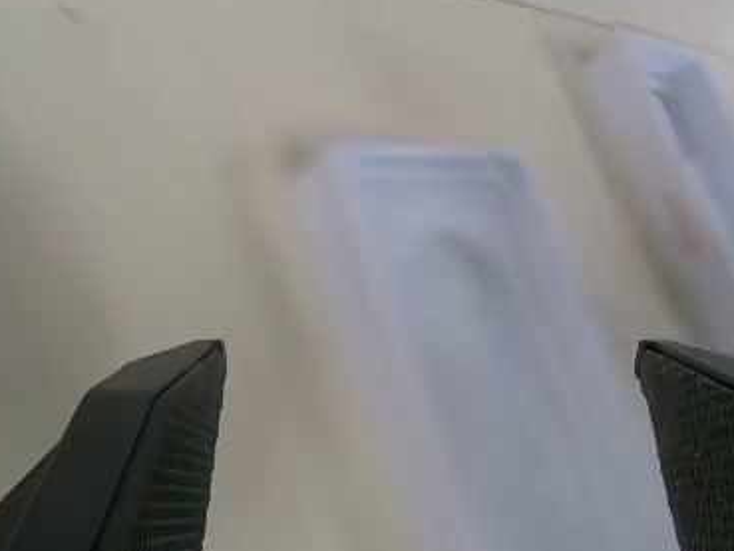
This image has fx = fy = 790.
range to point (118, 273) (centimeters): 14.8
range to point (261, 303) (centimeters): 16.8
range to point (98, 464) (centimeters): 6.5
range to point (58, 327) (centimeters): 13.5
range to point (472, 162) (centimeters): 24.0
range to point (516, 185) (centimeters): 25.0
